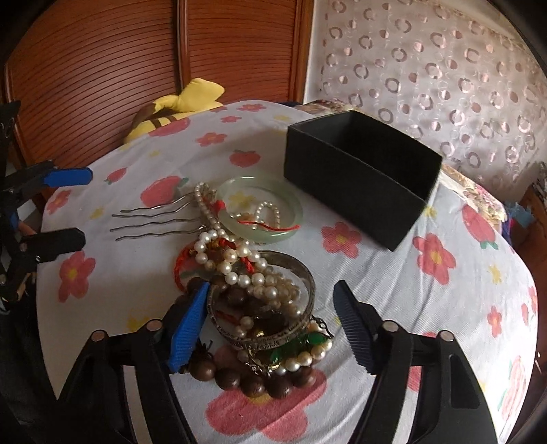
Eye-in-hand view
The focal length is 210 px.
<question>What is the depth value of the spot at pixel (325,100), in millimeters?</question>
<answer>About 1132 mm</answer>
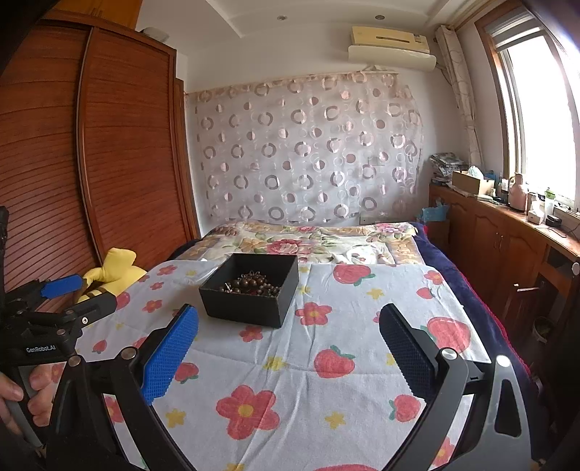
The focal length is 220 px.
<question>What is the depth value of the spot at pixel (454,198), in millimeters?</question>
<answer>About 1441 mm</answer>
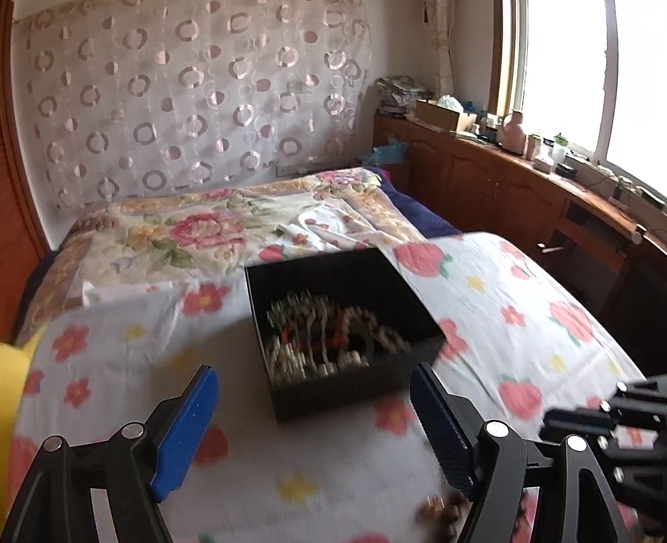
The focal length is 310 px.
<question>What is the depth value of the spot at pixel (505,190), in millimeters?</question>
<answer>About 1290 mm</answer>
